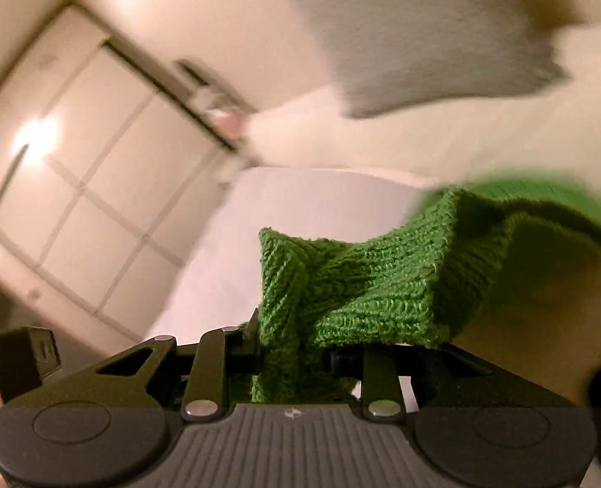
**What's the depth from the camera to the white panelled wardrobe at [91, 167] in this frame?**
From where the picture was taken, the white panelled wardrobe at [91, 167] is about 176.2 centimetres away.

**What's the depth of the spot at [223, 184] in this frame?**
From where the picture was taken, the spot at [223, 184] is about 214.7 centimetres away.

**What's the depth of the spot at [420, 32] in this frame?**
From where the picture was taken, the spot at [420, 32] is about 27.9 centimetres away.

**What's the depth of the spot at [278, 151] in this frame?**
From where the picture was taken, the spot at [278, 151] is about 97.4 centimetres away.

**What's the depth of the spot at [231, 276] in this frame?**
From where the picture was taken, the spot at [231, 276] is about 76.1 centimetres away.

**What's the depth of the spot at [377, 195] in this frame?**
From where the picture was taken, the spot at [377, 195] is about 51.2 centimetres away.

